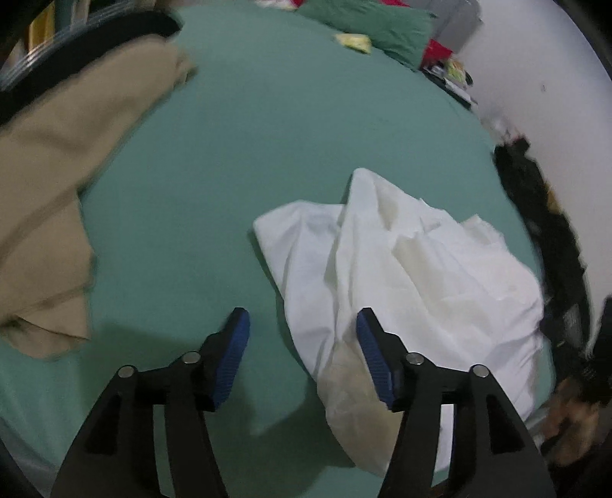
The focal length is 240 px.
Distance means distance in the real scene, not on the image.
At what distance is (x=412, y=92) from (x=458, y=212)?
426 millimetres

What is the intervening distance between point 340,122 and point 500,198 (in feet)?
1.458

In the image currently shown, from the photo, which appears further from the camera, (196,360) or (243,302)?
(243,302)

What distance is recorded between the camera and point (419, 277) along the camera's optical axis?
152 millimetres

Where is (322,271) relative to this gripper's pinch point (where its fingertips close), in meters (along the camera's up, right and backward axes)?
(0.023, 0.011, -0.005)

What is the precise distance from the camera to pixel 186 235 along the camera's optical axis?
0.117 m

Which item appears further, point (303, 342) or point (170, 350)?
point (303, 342)

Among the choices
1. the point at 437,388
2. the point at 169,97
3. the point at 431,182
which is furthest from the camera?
the point at 431,182

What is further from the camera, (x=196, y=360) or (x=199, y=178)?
(x=199, y=178)

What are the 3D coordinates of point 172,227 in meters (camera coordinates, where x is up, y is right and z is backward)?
(0.013, -0.072, -0.115)

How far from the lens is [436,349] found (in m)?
0.130

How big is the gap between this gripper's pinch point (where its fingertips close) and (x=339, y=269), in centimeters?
3.3

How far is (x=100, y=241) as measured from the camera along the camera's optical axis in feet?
0.307

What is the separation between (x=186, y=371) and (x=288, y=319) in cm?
6.2

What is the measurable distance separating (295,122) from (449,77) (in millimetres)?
1317

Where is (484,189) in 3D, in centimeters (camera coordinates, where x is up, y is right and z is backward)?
(11.8, 34.9, -34.5)

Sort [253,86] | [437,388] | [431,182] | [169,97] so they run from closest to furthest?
[437,388] < [169,97] < [253,86] < [431,182]

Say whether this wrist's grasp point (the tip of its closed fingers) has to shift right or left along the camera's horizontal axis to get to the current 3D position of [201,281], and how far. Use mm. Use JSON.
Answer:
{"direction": "left", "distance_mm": 51}

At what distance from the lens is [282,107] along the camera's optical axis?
0.653 feet

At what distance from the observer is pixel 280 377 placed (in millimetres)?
105

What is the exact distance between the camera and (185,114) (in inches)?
5.98

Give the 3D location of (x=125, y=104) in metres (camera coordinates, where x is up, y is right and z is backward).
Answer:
(0.117, -0.142, -0.121)

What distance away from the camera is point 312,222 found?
0.143m

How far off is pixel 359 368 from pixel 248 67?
0.323 metres

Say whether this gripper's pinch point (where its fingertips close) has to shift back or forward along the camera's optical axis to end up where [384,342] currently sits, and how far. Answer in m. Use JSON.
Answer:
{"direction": "back", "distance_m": 0.042}

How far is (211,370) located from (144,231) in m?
0.085

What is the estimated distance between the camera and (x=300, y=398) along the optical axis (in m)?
0.103
